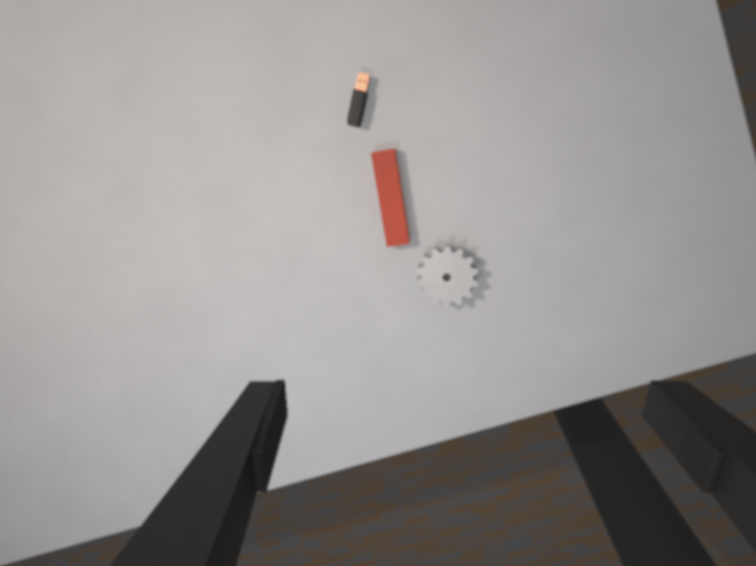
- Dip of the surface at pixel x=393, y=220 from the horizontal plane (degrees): 0
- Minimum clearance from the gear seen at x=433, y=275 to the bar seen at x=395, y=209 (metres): 0.015
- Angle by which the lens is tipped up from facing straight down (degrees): 15
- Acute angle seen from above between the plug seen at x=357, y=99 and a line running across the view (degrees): 76
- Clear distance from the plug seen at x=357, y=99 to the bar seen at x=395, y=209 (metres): 0.021
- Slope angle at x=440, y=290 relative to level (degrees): 0
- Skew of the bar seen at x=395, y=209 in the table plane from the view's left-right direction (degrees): 80
